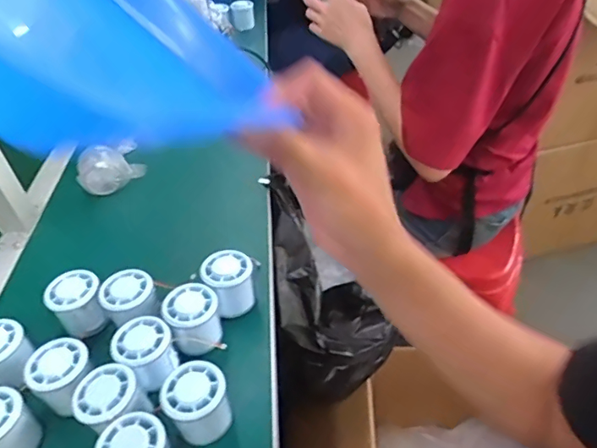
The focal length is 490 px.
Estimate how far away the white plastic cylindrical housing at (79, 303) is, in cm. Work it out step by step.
Edge pixels: (79, 269), (79, 338)
Actual size ≈ 7.9 cm
Size in the image = 338 − 269 = 69 px
Distance = focal length × actual size / size in the image = 490 × 7.9 / 69 = 56.1 cm
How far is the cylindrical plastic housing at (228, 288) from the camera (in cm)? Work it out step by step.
Edge pixels: (227, 249), (227, 318)
Actual size ≈ 8.0 cm
Size in the image = 318 − 249 = 69 px
Distance = focal length × actual size / size in the image = 490 × 8.0 / 69 = 56.8 cm
